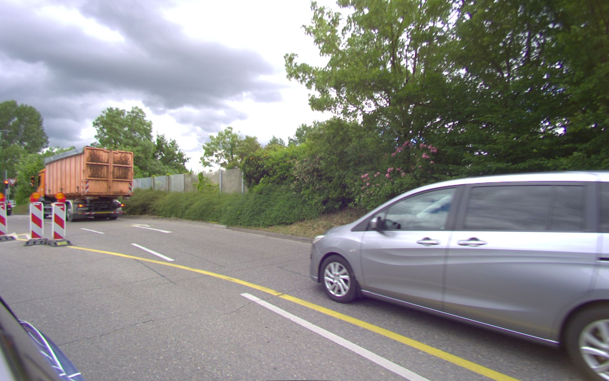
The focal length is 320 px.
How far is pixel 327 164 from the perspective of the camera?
10105mm

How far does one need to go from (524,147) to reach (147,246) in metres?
10.3

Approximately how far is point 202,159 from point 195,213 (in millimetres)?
4757

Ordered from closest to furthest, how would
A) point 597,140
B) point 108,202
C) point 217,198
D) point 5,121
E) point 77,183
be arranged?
point 597,140, point 217,198, point 77,183, point 108,202, point 5,121

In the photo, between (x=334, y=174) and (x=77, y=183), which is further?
(x=77, y=183)

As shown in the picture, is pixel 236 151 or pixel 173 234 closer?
pixel 173 234

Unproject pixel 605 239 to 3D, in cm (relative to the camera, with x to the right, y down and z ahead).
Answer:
(226, 36, 234)

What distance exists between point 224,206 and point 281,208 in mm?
3332

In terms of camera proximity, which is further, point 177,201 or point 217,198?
point 177,201

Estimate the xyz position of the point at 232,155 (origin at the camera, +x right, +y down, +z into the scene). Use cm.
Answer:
(-340, -169, 1608)

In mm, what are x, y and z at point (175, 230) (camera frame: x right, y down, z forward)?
(-5291, 1710, 13428)

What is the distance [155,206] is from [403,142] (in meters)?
14.8

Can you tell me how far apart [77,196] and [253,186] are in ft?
32.2

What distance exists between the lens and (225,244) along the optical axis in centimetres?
977

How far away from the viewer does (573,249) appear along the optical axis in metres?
2.36

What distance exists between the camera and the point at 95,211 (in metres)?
17.0

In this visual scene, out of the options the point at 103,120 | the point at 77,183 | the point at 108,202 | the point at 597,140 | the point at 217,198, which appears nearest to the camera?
the point at 597,140

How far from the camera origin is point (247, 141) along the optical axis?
669 inches

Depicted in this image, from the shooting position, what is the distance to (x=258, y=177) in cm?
1343

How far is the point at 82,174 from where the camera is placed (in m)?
16.2

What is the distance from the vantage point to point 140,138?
4604 centimetres

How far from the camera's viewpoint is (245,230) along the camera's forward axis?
12.0m

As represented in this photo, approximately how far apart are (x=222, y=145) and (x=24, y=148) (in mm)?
81216
